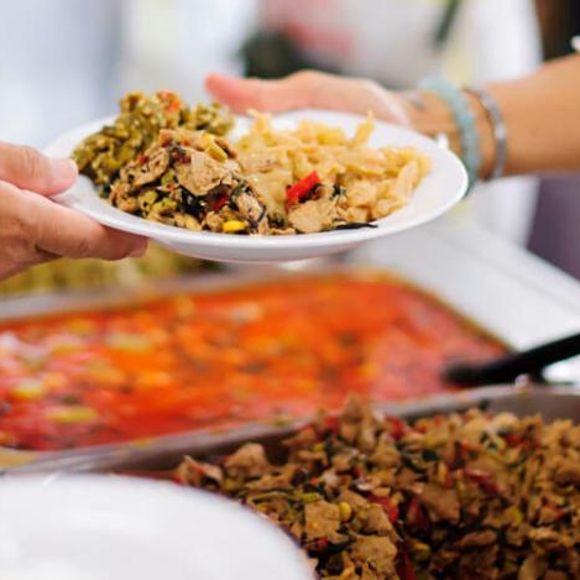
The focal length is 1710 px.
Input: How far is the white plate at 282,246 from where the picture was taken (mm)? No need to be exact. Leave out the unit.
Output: 942
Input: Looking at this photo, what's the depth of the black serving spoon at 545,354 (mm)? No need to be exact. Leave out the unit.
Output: 1166
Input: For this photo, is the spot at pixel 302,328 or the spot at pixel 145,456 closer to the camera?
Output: spot at pixel 145,456
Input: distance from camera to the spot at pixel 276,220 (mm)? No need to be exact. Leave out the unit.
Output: 1004
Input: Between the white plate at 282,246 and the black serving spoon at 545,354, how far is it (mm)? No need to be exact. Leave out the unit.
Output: 299
